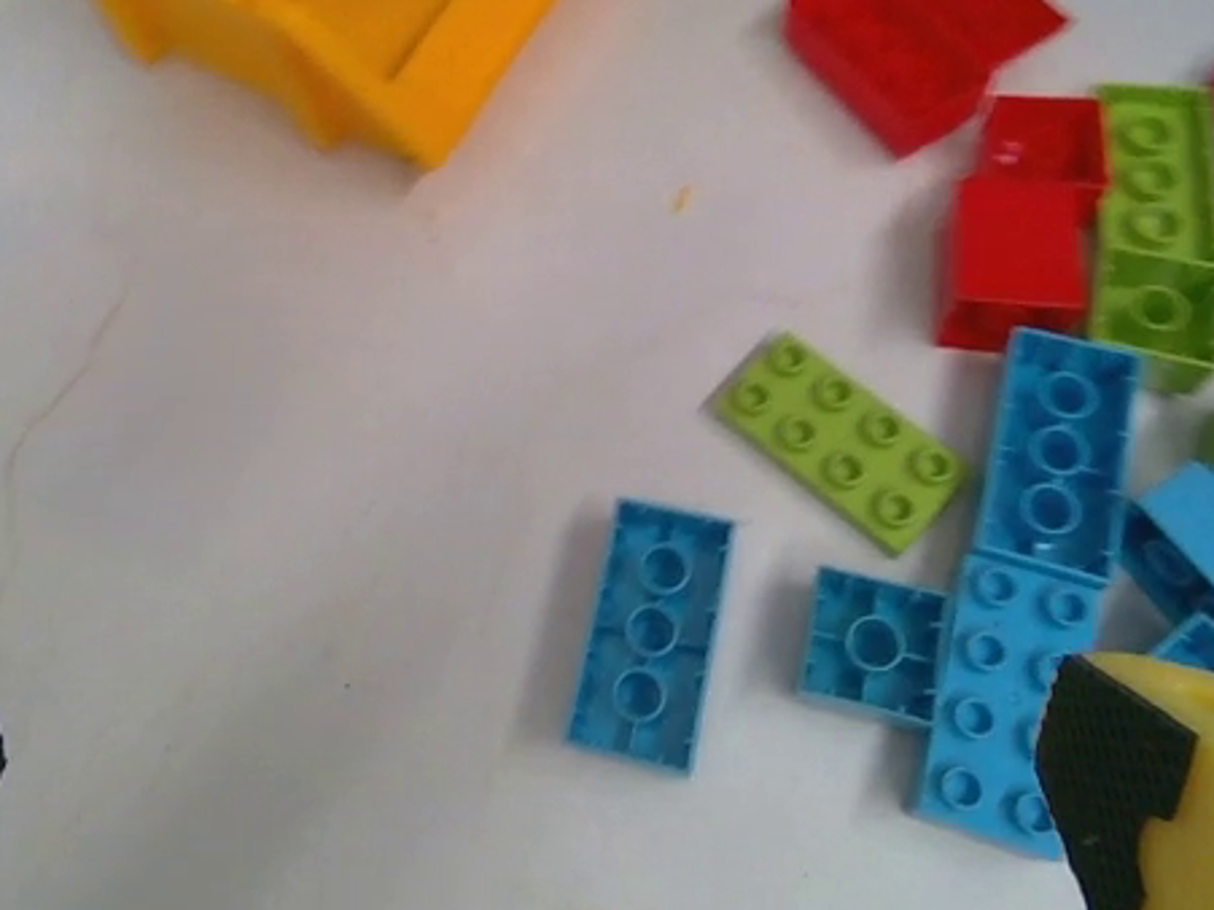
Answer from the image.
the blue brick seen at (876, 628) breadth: 1 inch.
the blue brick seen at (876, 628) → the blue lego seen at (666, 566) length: 2 inches.
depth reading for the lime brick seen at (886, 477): 11 inches.
